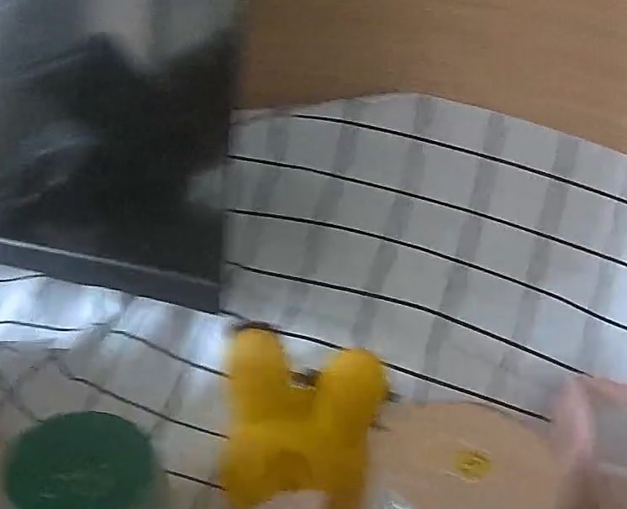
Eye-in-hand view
> What's the depth of the point at (155, 363) in this frame? Round it.
It's roughly 36 cm from the lens.
> What depth would a depth sensor at the camera report for the point at (253, 419)? Round it.
Roughly 30 cm.
> The point at (155, 363) to the point at (523, 245), how far? Round it.
I get 24 cm.
> How much distance separates the camera from the point at (523, 245)? Round it.
It's roughly 40 cm from the lens.
> How far does the point at (592, 275) lie from the point of view of this shot? Round it.
It's 38 cm away.
> quick check: the point at (450, 435) or the point at (476, 113) closer to cam?
The point at (450, 435).
